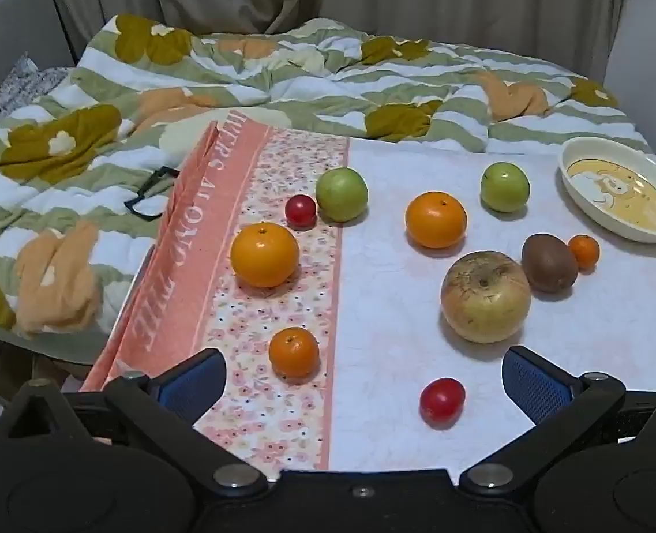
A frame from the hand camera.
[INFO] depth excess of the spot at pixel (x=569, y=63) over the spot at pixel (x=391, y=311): 1.040 metres
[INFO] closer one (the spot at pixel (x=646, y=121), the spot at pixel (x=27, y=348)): the spot at pixel (x=27, y=348)
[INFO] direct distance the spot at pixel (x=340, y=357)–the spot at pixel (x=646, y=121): 1.361 metres
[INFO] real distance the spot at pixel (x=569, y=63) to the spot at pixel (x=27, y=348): 2.010 metres
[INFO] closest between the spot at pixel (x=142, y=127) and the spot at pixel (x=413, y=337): the spot at pixel (x=413, y=337)
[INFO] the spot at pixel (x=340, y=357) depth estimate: 0.335 metres
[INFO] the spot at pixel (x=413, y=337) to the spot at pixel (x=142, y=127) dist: 0.843 metres
